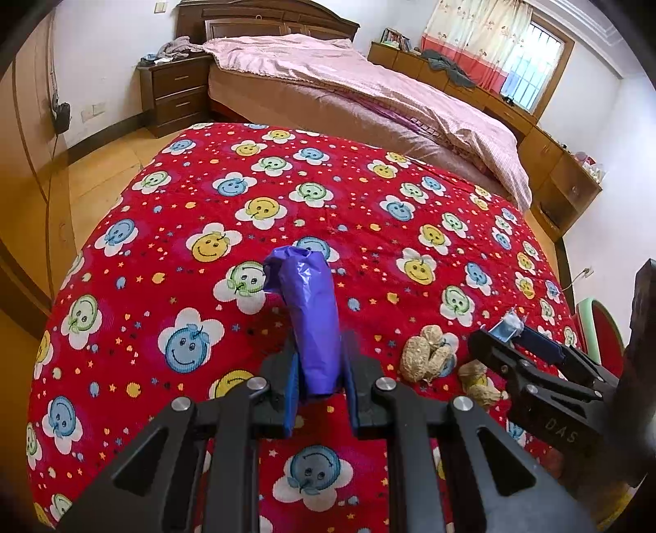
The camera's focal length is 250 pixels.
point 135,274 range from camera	0.137 metres
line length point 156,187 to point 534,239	0.522 metres
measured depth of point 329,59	1.320 metres
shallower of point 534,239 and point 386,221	point 386,221
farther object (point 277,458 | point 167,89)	point 167,89
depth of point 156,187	0.190 metres
